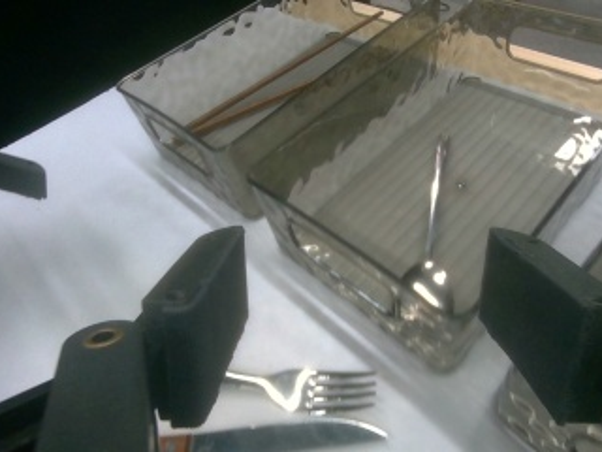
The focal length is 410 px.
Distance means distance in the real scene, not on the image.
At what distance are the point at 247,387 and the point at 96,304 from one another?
5.46 inches

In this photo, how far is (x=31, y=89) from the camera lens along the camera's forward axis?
65.1 centimetres

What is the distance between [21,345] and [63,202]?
141 mm

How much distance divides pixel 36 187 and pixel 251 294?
157 millimetres

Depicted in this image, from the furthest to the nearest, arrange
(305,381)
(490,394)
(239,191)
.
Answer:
(239,191) > (305,381) > (490,394)

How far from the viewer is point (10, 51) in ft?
2.04

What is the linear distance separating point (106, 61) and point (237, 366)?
59.0 centimetres

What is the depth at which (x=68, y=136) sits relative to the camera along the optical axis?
455mm

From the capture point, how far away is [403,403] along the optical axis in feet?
0.73

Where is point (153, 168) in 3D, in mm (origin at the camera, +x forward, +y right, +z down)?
(396, -139, -54)

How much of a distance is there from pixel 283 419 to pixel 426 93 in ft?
0.93

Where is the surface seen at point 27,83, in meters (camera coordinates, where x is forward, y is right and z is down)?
(0.647, -0.416, -0.217)

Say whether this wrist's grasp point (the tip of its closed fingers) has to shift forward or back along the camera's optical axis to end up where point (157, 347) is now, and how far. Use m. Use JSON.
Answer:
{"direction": "back", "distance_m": 0.045}

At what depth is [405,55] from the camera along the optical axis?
30.6 cm

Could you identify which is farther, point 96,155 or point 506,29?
point 96,155

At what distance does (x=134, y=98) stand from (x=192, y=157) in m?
0.07

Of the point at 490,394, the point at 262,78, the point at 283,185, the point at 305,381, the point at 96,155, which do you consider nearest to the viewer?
the point at 490,394

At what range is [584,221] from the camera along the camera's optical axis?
269mm

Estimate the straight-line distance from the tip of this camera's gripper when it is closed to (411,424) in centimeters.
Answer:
15.1

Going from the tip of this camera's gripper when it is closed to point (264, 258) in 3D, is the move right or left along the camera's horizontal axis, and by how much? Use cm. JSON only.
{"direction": "left", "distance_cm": 4.2}

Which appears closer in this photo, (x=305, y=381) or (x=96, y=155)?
(x=305, y=381)

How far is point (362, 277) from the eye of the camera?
0.730 ft

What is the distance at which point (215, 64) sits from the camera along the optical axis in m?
0.41

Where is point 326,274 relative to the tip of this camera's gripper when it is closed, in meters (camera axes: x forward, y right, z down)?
(0.147, 0.001, 0.024)

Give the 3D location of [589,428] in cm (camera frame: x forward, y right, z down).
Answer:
(14.2, 10.6, 7.4)

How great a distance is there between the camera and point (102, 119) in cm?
46.4

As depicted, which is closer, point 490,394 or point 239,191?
point 490,394
